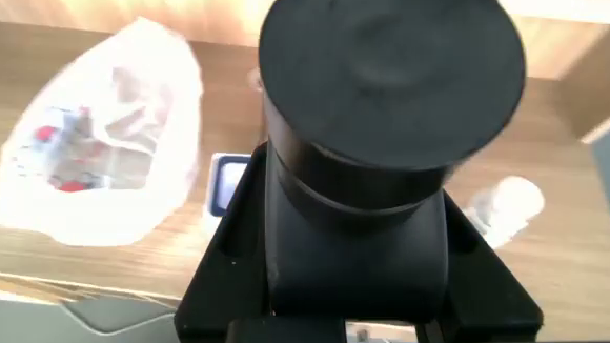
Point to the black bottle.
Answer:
(392, 160)

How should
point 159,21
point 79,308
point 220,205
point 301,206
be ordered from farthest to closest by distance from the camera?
1. point 79,308
2. point 159,21
3. point 220,205
4. point 301,206

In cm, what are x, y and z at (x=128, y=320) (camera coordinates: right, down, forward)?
(-53.7, 45.4, 103.2)

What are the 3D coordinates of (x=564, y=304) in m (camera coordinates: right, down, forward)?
(0.363, 0.187, 0.482)

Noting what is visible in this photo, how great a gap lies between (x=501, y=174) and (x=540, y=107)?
0.155 meters

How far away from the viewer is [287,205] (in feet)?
0.235

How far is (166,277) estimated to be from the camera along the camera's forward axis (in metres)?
0.458

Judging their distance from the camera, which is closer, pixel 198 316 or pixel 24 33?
pixel 198 316

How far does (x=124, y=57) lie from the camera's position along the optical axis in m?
0.480

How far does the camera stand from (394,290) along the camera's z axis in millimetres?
69

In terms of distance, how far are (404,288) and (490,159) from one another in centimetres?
57.6

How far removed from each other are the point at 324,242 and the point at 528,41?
621 mm

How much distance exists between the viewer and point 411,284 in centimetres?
6.9

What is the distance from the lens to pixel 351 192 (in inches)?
2.00

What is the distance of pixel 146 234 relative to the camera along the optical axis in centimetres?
48.2

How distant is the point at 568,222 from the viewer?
531 mm

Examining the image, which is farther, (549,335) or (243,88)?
(243,88)

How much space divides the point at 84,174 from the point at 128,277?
174 millimetres
